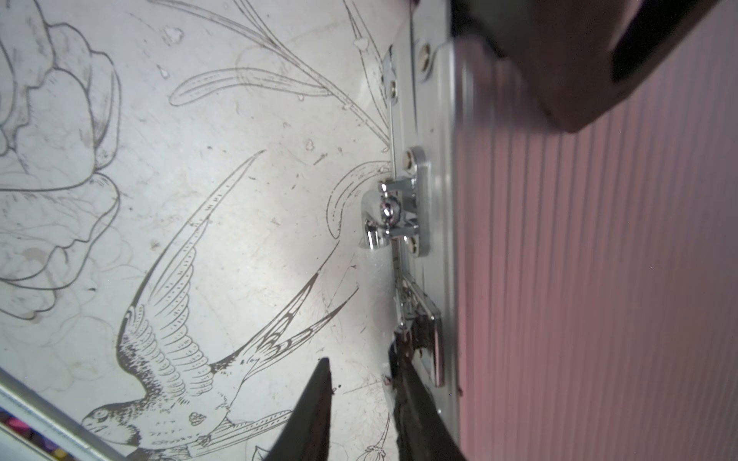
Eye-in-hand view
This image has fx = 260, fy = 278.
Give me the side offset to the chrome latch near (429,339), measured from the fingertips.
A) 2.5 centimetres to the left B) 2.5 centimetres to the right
B) 2.5 centimetres to the right
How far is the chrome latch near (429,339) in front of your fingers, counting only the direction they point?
0.8 centimetres
